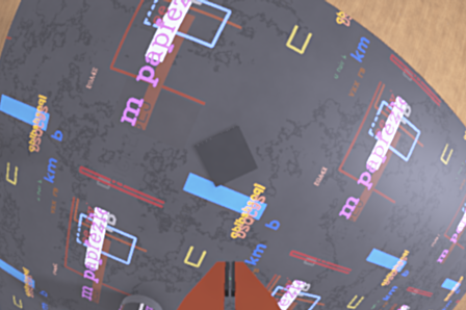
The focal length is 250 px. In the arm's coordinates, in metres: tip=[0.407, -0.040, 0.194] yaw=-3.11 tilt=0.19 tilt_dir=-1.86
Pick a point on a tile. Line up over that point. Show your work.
Tile: at (226, 156)
Spot straight below the gripper: (222, 185)
Error right in the picture ≈ 0.003 m
Error up in the picture ≈ 0.031 m
Picture right, in the arm's axes = (cos(yaw), sin(yaw)) = (cos(-3.11), sin(-3.11)) = (-1.000, -0.032)
Picture up, in the arm's axes = (-sin(yaw), cos(yaw)) = (0.032, -1.000)
Move = error right × picture right + error up × picture up = 0.003 × (-1.000, -0.032) + 0.031 × (0.032, -1.000) = (-0.002, -0.031) m
Target = tip + move = (0.407, -0.040) + (-0.002, -0.031) = (0.405, -0.071) m
Distance to move = √((-0.002)² + (-0.031)²) = 0.031 m
Lined up already (within 0.02 m)? 0.031 ≥ 0.02, so no
